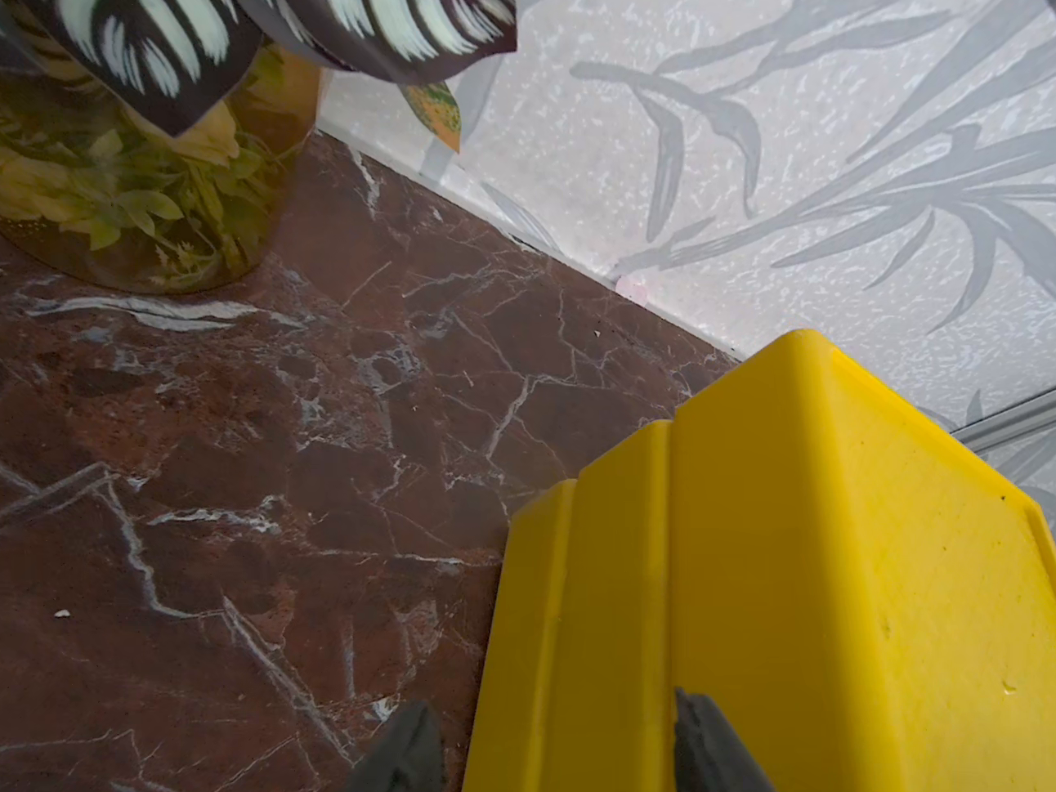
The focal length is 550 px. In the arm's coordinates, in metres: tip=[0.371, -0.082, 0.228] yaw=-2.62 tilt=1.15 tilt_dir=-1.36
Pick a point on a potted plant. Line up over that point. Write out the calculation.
Potted plant: pixel (132, 54)
Spot straight below the gripper: (284, 776)
Gap right in the image ≈ -0.108 m
Gap up in the image ≈ 0.133 m
Image right, in the arm's axes = (cos(yaw), sin(yaw)) = (cos(-2.62), sin(-2.62)) = (-0.867, -0.498)
Image up, in the arm's axes = (-sin(yaw), cos(yaw)) = (0.498, -0.867)
Move = gap right × image right + gap up × image up = -0.108 × (-0.867, -0.498) + 0.133 × (0.498, -0.867) = (0.160, -0.062) m
New position = tip + move = (0.371, -0.082) + (0.160, -0.062) = (0.531, -0.144) m
Length of the move = √(0.160² + (-0.062)²) = 0.172 m
Lined up to begin with (within 0.02 m)? 0.172 ≥ 0.02, so no
